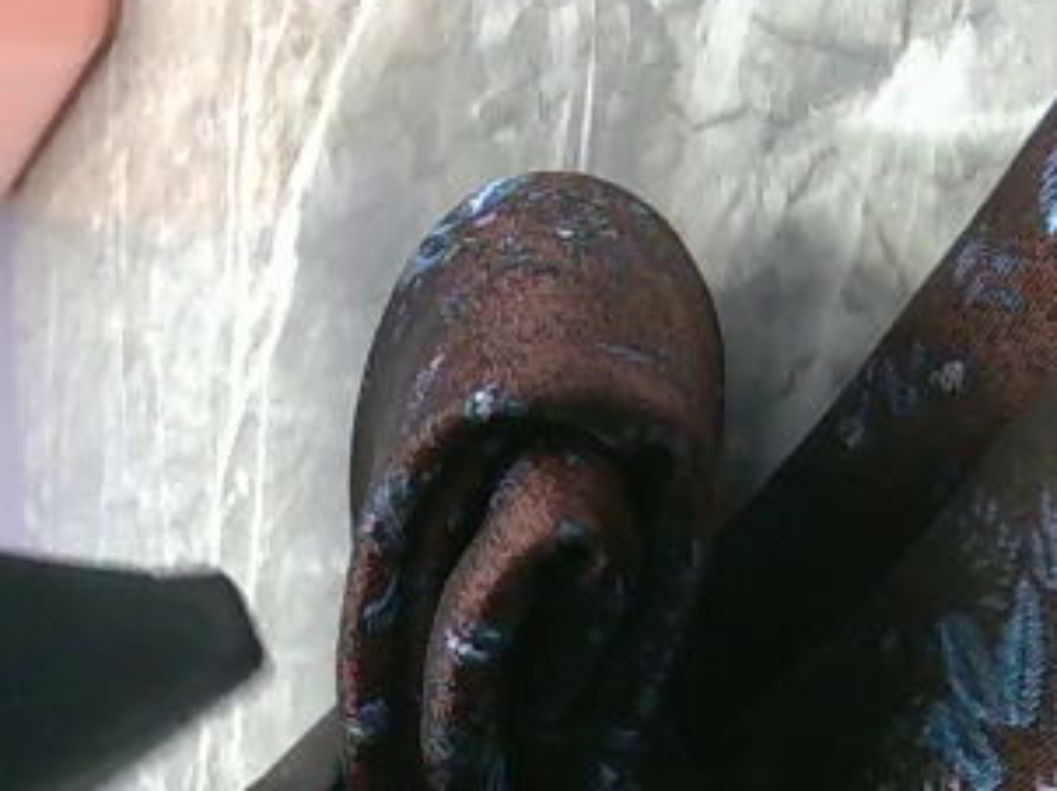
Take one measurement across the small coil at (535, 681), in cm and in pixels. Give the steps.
True size ≈ 2.2 cm
Opposite edges: (337, 662), (651, 693)
Size in pixels = √((651 - 337)² + (693 - 662)²) = 316 px
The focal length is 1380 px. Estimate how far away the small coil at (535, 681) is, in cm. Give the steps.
Depth = focal length · true size / size in pixels = 1380 · 2.2 / 316 = 9.6 cm
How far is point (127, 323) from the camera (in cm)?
38.4
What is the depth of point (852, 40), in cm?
11.6
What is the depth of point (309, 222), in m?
0.242
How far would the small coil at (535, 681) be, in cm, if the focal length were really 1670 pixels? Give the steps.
Depth = focal length · true size / size in pixels = 1670 · 2.2 / 316 = 11.6 cm
